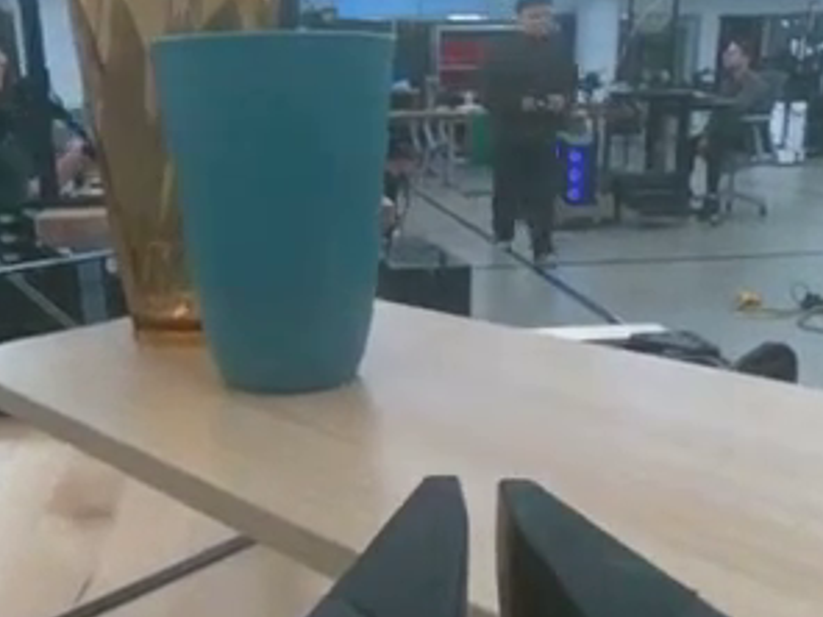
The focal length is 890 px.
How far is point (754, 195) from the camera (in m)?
4.340
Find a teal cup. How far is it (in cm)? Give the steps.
Position in the image: (276, 95)
Endpoints: (272, 31), (272, 393)
Apparent size = 393 - 31 = 362 px
Actual size ≈ 12.5 cm
Depth = focal length * actual size / apparent size = 890 * 12.5 / 362 = 30.7 cm
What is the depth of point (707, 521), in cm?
23.3
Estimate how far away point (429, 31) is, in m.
3.892
